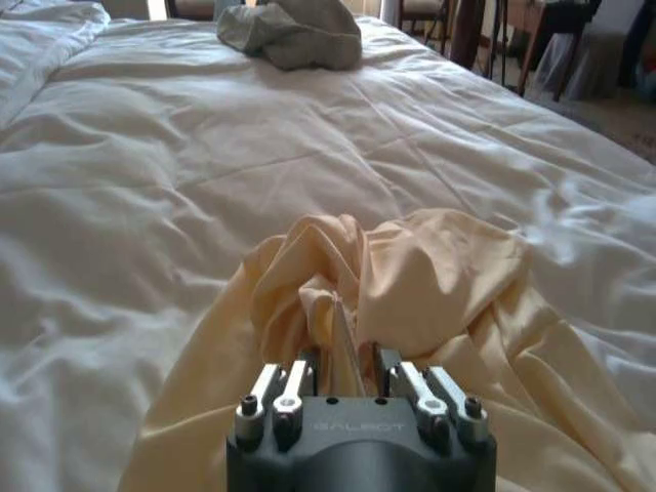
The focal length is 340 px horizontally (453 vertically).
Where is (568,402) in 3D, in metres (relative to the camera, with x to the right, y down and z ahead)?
(0.163, 0.080, 0.228)

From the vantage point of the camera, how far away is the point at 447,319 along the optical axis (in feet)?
0.869

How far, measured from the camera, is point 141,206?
40.2cm

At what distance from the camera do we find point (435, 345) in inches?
9.97

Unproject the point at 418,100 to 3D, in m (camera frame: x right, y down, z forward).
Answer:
(0.181, -0.234, 0.704)

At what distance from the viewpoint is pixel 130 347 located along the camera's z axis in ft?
0.927

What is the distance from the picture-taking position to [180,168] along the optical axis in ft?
1.555

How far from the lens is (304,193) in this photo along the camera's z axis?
0.448 meters

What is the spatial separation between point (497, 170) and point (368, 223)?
0.785 feet

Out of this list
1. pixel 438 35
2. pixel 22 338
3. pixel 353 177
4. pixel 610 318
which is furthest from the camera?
pixel 438 35

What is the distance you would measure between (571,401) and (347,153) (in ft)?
1.265

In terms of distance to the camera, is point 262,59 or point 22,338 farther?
point 262,59

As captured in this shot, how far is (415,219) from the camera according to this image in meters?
0.406

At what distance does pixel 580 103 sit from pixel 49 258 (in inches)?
151.10

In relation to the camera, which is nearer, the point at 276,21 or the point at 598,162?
the point at 598,162

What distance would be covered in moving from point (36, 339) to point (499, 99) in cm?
83.2

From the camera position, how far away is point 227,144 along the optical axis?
53.0 cm

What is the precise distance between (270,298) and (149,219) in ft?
0.711

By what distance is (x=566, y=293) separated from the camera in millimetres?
353

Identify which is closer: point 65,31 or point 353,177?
point 353,177

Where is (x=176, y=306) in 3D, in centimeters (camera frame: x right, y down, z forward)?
(-15.3, 4.3, 32.3)

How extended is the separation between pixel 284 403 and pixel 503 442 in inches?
6.40

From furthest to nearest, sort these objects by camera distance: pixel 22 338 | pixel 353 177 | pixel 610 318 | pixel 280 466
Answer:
pixel 353 177 → pixel 610 318 → pixel 22 338 → pixel 280 466
